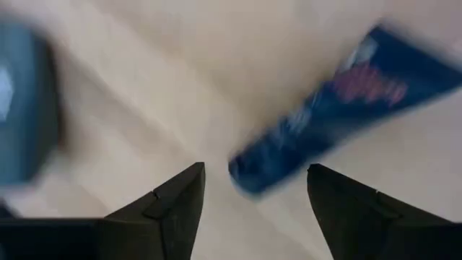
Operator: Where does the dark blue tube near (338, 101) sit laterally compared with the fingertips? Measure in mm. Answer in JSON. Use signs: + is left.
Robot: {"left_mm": -34}
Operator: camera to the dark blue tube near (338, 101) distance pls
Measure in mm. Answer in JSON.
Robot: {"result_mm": 96}
